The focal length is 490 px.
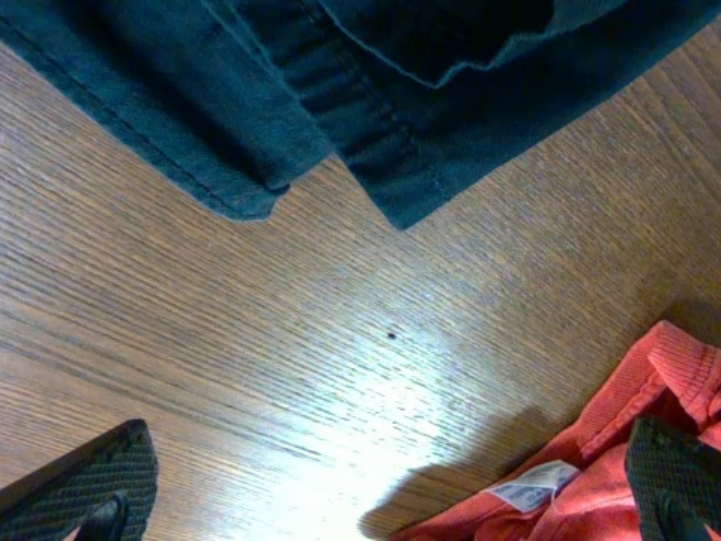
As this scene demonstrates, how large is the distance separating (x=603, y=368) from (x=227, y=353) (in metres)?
0.136

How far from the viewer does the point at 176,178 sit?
100 mm

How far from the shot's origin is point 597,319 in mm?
166

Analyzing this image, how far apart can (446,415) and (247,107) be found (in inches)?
5.33

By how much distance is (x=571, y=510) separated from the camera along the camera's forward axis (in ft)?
0.612

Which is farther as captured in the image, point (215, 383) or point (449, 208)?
point (215, 383)

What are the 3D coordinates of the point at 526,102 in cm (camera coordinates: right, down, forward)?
(2.9, -2.9, 8.2)

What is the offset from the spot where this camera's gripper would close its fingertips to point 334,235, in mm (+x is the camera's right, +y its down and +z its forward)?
(-13, -44, 47)

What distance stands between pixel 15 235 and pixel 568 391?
0.187 meters

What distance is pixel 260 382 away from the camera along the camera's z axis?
16.7cm

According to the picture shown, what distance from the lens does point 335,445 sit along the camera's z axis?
186 mm

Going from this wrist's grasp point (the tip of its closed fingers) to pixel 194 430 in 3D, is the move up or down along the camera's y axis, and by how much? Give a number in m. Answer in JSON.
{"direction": "down", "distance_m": 0.022}

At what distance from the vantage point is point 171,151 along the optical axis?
96mm

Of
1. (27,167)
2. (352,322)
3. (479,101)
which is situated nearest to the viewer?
(479,101)

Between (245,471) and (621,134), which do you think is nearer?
(621,134)

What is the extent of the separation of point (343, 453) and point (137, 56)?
0.494 feet

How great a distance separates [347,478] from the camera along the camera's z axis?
196 mm

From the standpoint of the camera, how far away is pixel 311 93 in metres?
0.087

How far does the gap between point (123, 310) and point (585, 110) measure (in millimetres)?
134

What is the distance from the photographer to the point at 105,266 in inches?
5.57

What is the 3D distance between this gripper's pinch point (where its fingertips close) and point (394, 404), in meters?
0.084

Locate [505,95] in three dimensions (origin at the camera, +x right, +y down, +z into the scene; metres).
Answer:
(0.025, -0.030, 0.082)

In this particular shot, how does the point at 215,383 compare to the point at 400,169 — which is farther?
the point at 215,383

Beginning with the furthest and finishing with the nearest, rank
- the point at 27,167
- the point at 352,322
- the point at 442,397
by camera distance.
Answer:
the point at 442,397, the point at 352,322, the point at 27,167

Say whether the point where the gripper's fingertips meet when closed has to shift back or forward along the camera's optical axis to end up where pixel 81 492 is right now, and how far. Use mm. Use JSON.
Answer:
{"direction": "back", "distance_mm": 18}

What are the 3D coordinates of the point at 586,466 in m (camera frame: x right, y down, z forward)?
(0.093, 0.081, 0.194)

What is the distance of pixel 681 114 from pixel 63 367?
0.654 feet
